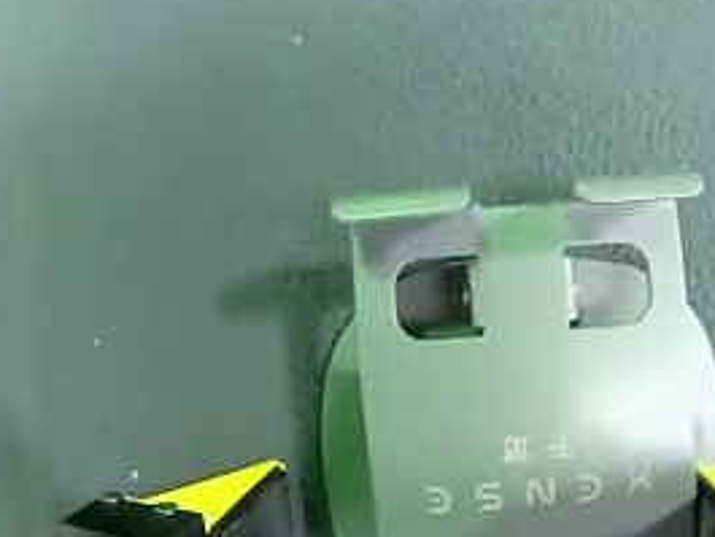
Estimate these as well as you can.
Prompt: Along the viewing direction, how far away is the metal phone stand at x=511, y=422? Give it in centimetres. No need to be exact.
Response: 9 centimetres

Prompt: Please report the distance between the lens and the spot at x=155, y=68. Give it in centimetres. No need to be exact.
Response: 14 centimetres

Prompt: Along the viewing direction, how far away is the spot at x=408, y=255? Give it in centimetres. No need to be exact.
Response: 10 centimetres

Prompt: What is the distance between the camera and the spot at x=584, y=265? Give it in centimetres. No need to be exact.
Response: 10 centimetres

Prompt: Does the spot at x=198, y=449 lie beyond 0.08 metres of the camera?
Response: Yes

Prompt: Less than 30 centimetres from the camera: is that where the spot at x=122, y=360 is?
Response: Yes

